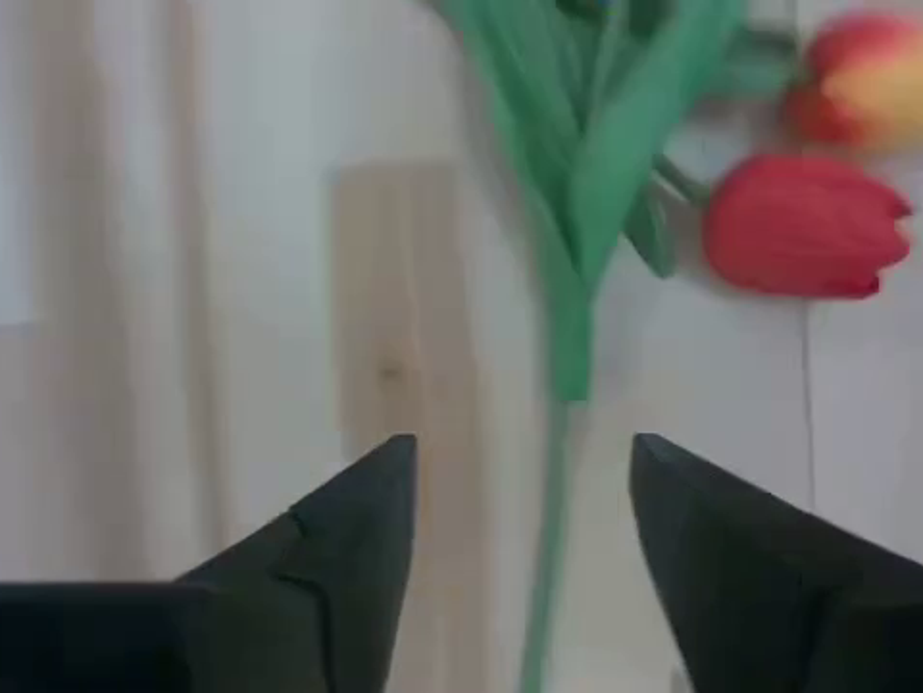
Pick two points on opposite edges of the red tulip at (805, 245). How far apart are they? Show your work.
True size ≈ 3.3 cm
Edge pixels: (803, 295), (810, 157)
Size in the image = √((810 − 803)² + (295 − 157)²) = 138 px
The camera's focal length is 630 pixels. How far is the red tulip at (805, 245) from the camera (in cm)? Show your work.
Distance from the camera = focal length × true size / size in the image = 630 × 3.3 / 138 = 15.1 cm
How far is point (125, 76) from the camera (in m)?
0.173
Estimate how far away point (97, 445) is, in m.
0.180
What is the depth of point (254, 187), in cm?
17.4
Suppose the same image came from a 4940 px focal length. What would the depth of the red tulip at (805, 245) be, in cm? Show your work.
Distance from the camera = focal length × true size / size in the image = 4940 × 3.3 / 138 = 118.1 cm
